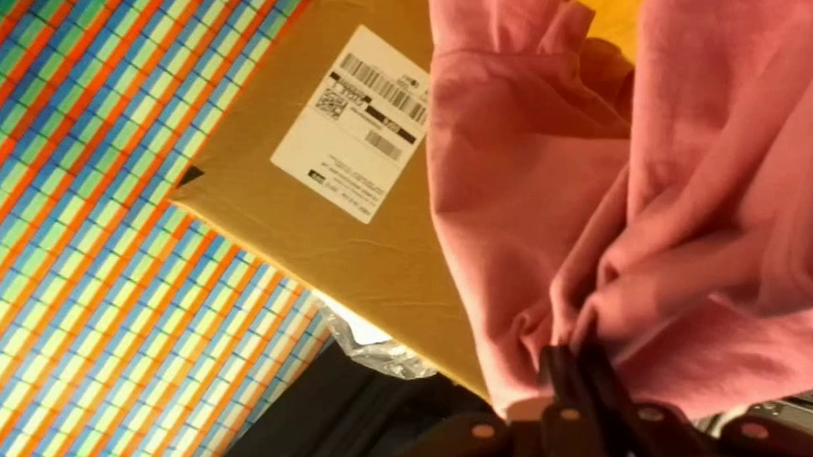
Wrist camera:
Ranking the pink t-shirt seen at (718, 210) and the small white tag seen at (351, 142) by distance from the camera, which comes out farther? Tell me briefly.
Answer: The small white tag is further away.
I'm wondering whether the small white tag seen at (351, 142) is less wide than 4.1 cm.
Answer: Nope
How long do you think the small white tag seen at (351, 142) is? Tell me briefly.
Answer: About 14.8 cm, I think.
